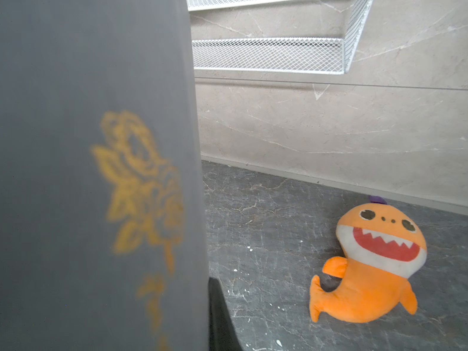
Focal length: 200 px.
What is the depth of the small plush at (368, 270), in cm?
32.4
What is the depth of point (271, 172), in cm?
55.9
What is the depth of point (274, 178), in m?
0.54
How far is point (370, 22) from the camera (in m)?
0.31
